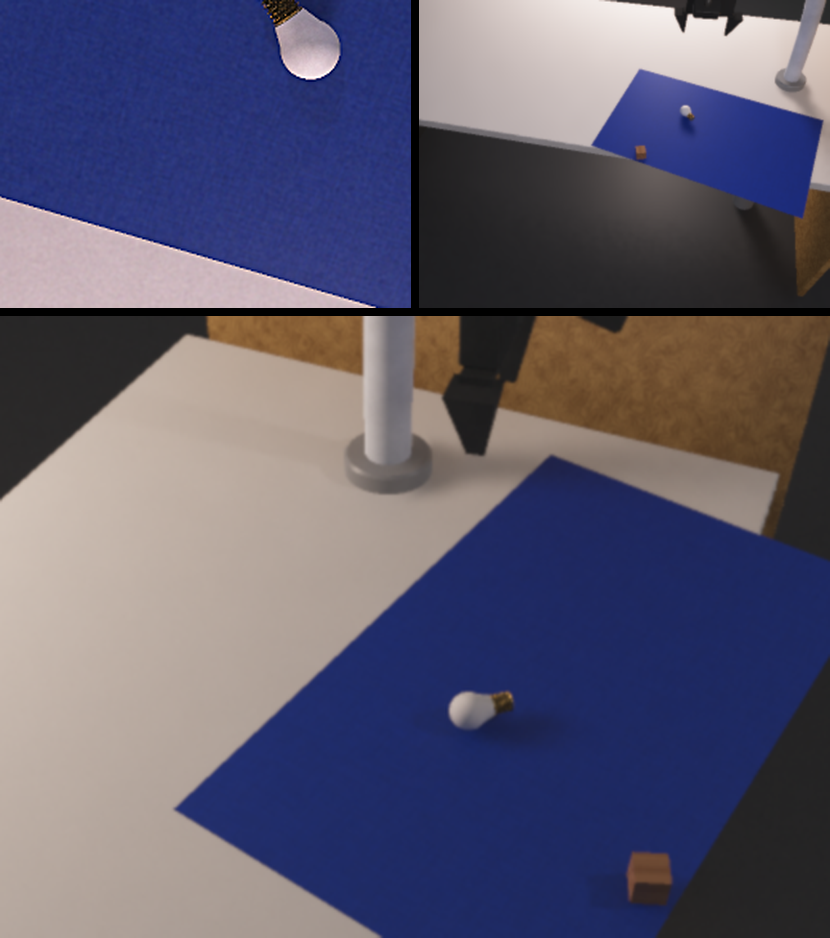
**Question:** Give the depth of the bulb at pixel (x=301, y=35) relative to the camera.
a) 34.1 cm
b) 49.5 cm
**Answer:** a)

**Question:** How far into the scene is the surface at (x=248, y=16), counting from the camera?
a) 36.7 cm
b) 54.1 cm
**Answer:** a)

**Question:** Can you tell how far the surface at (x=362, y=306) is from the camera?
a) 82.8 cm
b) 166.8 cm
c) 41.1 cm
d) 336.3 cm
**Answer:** c)

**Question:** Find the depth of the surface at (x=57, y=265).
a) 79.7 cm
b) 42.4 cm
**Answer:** b)

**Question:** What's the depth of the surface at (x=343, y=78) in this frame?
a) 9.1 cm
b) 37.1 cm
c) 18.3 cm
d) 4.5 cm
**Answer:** b)

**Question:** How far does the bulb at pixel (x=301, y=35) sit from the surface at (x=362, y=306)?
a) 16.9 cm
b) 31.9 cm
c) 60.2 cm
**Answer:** a)

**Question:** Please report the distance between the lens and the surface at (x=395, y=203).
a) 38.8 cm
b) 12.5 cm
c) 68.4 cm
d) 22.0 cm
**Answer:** a)

